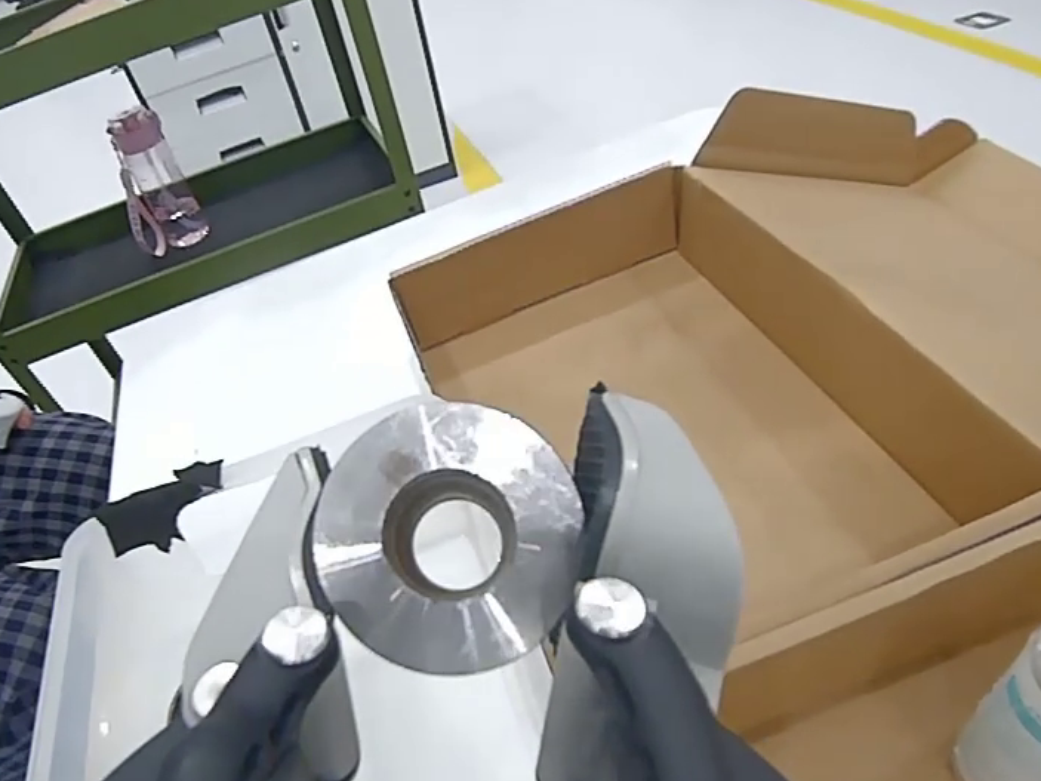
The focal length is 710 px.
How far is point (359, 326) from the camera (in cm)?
56.2
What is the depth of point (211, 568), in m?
0.373
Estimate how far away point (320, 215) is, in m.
1.023
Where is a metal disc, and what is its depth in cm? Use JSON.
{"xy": [433, 451], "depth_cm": 11.3}
